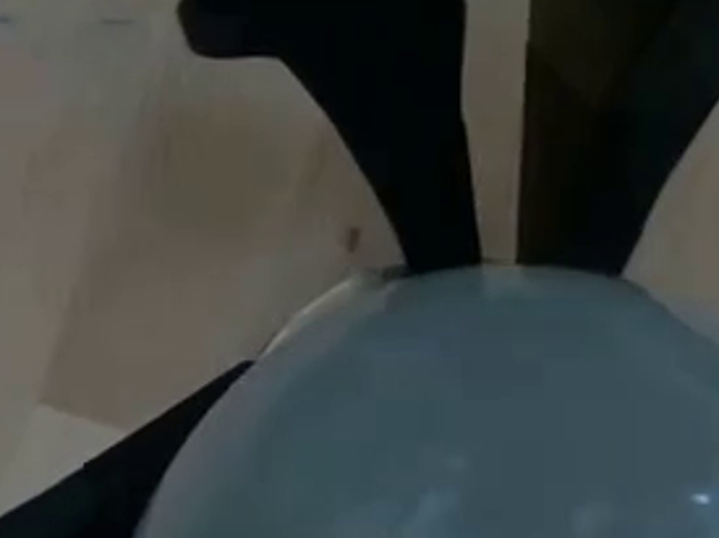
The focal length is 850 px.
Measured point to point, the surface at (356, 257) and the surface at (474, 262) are 3 inches apart.
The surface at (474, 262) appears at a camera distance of 5 inches.
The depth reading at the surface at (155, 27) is 8 inches.
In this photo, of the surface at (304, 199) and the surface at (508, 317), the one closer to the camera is the surface at (508, 317).
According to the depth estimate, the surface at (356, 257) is 8 inches from the camera.
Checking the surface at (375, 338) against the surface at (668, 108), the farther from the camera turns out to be the surface at (668, 108).
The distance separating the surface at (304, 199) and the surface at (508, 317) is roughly 5 inches.
